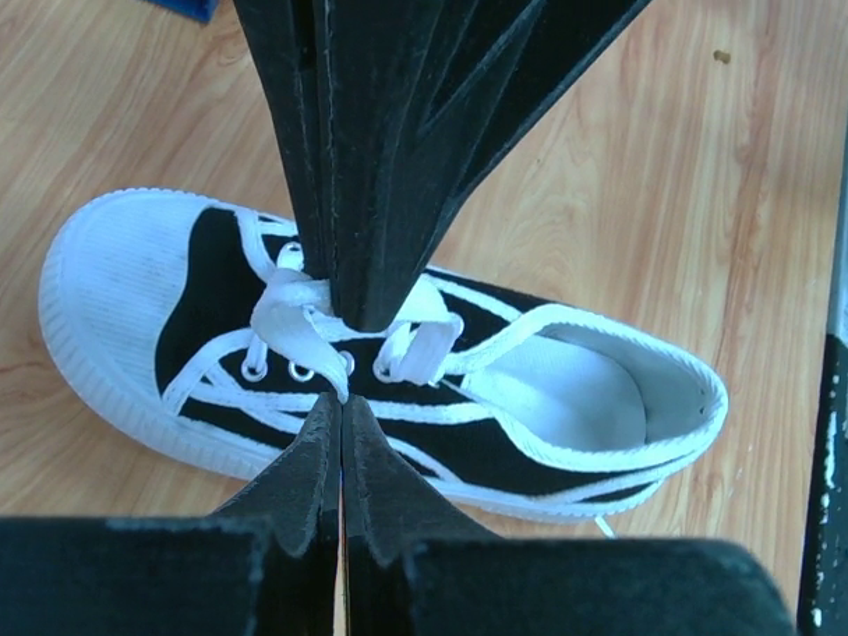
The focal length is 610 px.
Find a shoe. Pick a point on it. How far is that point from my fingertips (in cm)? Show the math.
Where the fingertips would meet: pixel (342, 407), depth ≈ 14.9 cm
Shoe: pixel (540, 406), depth ≈ 23.4 cm
Ahead = object depth − fingertip depth = 23.4 − 14.9 = 8.5 cm
Right of the fingertips ≈ 7.6 cm
Down from the fingertips ≈ 1.0 cm
Distance = √(ahead² + right² + down²) = √(8.5² + 7.6² + 1.0²) = 11.4 cm
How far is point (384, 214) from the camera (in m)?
0.084
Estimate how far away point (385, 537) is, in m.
0.070
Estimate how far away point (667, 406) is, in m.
0.222
